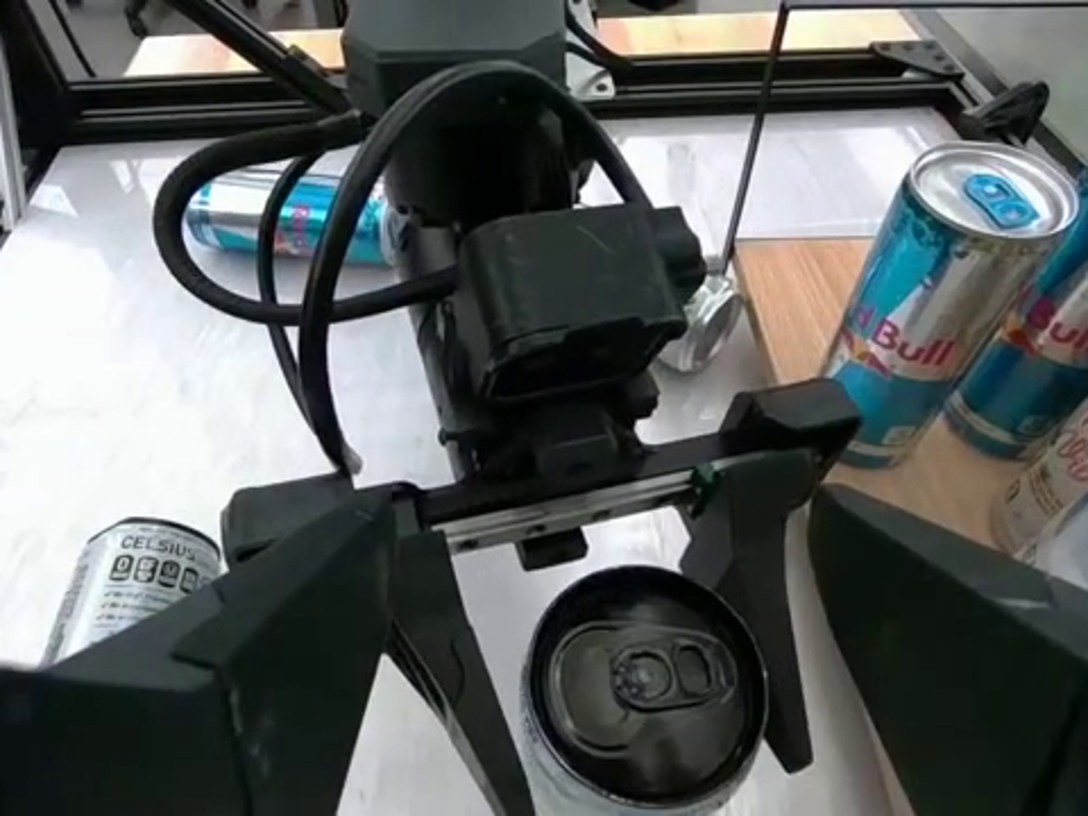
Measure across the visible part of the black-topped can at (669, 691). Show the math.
True size ≈ 5.4 cm
Opposite edges: (522, 691), (765, 691)
Apparent size = 765 − 522 = 243 px
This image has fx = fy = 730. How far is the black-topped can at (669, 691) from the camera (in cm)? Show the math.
Depth = focal length × true size / apparent size = 730 × 5.4 / 243 = 16.2 cm
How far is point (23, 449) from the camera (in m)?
0.394
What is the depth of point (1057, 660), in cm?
6.1
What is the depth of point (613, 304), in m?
0.156
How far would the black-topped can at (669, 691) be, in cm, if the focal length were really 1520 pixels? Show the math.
Depth = focal length × true size / apparent size = 1520 × 5.4 / 243 = 33.8 cm
